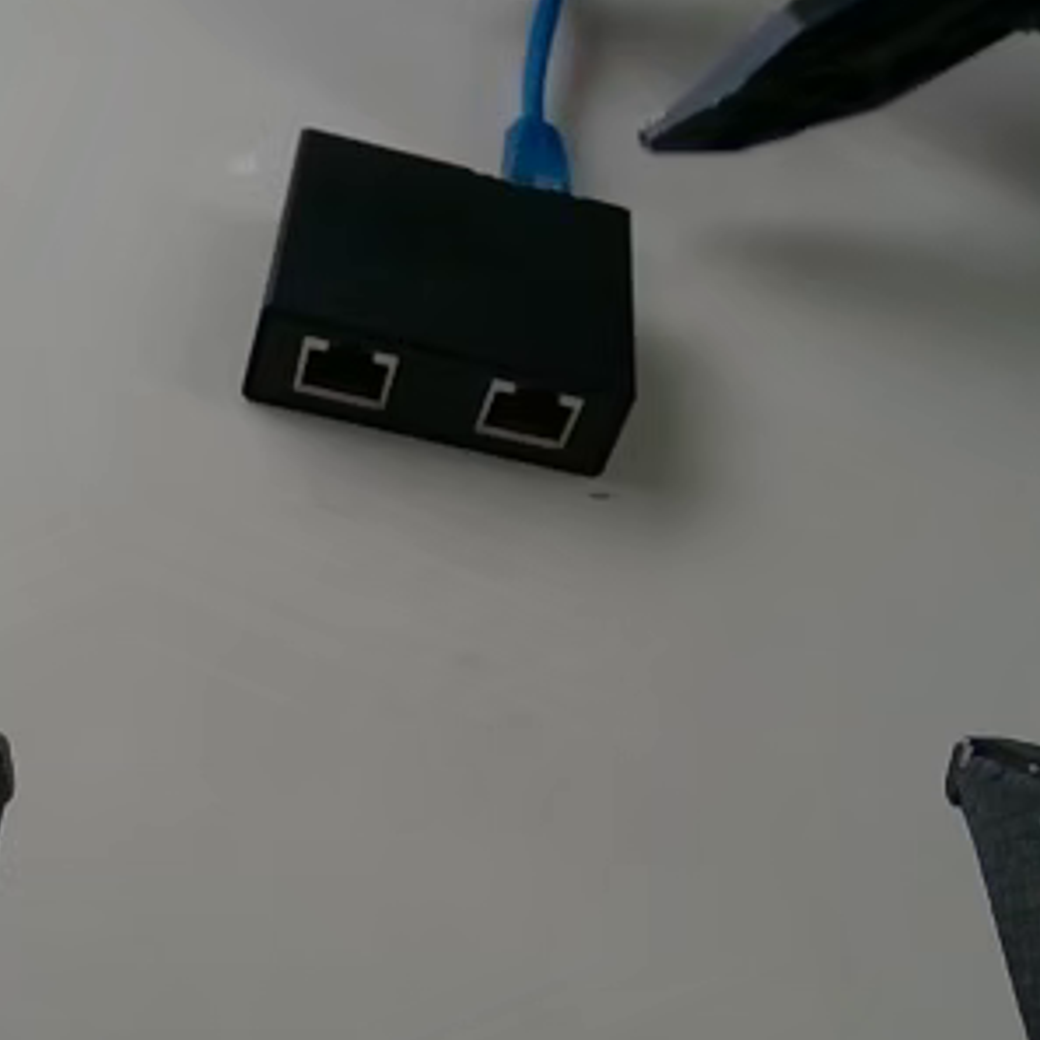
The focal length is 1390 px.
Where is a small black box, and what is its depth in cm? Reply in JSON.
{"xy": [446, 302], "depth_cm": 21.2}
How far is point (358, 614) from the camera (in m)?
0.20
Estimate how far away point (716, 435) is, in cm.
23.0
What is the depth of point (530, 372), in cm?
20.8
